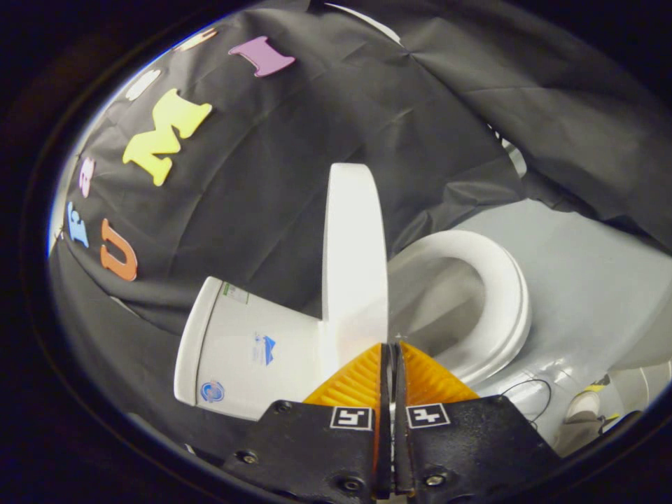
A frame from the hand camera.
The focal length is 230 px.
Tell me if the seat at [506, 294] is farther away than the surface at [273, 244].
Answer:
No.
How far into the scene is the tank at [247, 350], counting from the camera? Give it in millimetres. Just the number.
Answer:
403
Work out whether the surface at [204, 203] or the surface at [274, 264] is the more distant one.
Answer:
surface at [274, 264]
